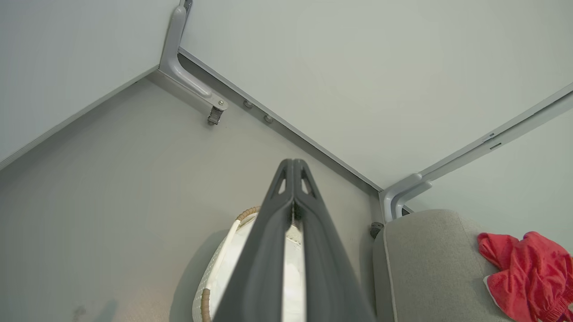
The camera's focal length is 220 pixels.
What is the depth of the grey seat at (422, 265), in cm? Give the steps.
True size: about 29.1 cm
Edge pixels: (374, 265), (493, 265)
Apparent size = 493 - 374 = 119 px
Depth = focal length * true size / apparent size = 220 * 29.1 / 119 = 53.8 cm
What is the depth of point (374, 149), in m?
0.793
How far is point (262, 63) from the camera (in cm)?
66.0
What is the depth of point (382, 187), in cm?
91.1
